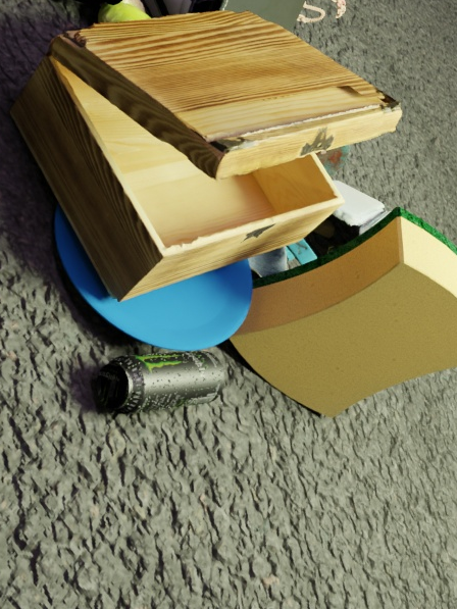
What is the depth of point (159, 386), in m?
0.857
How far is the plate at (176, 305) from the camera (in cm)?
95.4
